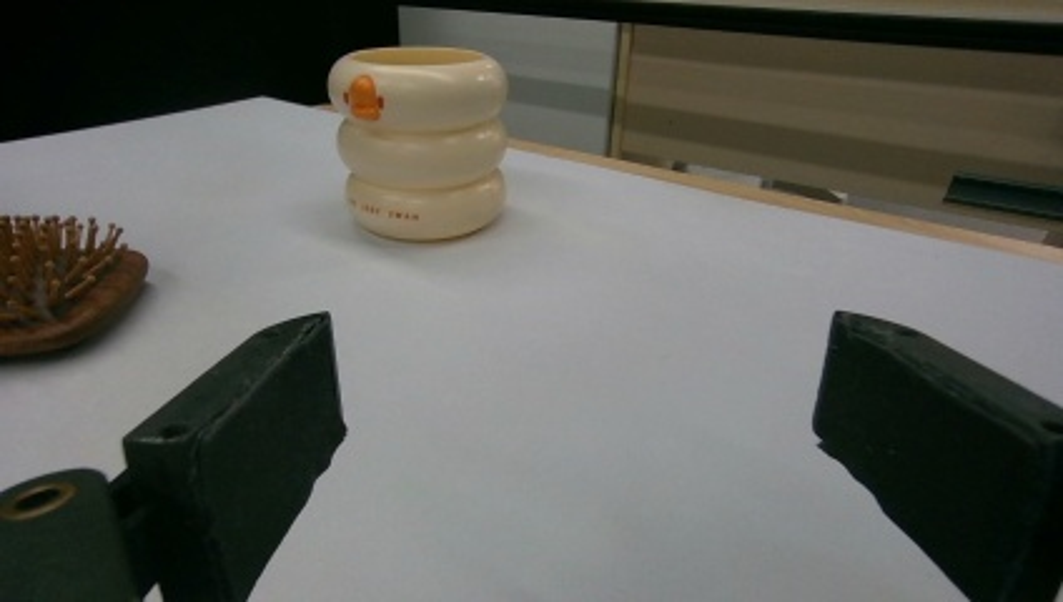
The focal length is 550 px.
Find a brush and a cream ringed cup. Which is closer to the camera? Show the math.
Brush: at (56, 282), depth ≈ 22.6 cm
Cream ringed cup: at (417, 121), depth ≈ 28.7 cm
Compare the depths: 22.6 < 28.7
Closer to the camera: brush
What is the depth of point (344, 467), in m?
0.182
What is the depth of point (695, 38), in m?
1.314
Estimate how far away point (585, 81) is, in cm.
147.0
